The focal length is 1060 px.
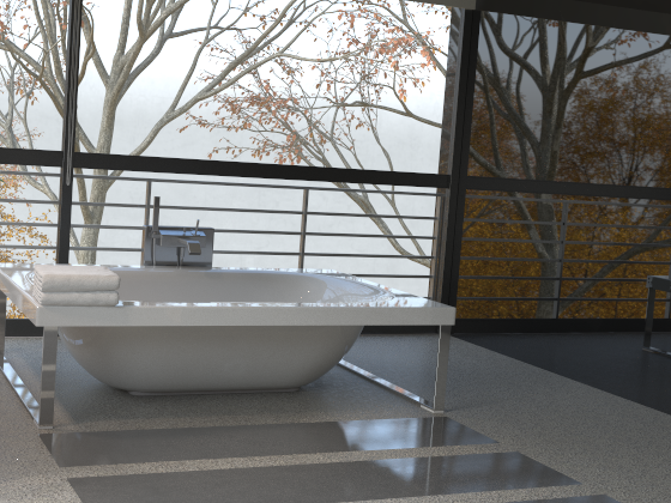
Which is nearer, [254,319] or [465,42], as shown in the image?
[254,319]

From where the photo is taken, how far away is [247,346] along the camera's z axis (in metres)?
4.87

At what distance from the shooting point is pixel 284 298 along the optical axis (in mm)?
5815

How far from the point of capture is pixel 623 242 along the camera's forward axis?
5.75 m

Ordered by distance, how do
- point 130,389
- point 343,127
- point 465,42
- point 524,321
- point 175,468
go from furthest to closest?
point 343,127 → point 465,42 → point 524,321 → point 130,389 → point 175,468

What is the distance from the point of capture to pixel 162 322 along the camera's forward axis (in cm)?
441

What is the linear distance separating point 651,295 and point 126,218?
3.81m

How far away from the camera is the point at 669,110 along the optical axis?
5469mm

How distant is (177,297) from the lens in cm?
559

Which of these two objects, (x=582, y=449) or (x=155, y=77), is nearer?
(x=582, y=449)

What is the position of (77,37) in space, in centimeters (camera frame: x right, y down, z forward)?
(-147, -122, 596)

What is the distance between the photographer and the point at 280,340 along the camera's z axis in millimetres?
4921

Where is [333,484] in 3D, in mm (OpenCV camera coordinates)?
(-8, 843, 3868)

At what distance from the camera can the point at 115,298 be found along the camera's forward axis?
4278 millimetres

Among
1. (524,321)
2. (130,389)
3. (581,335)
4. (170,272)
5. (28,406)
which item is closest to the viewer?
(28,406)

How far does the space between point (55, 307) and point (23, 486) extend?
0.87m

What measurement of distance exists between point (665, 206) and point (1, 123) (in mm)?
17402

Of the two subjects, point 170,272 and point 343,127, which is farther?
point 343,127

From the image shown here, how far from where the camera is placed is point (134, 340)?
4634 mm

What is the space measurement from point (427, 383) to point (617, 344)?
1041mm

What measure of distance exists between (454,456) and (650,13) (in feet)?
8.78

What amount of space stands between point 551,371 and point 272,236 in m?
2.79

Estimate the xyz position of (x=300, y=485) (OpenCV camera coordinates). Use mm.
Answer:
(-128, 839, 3821)
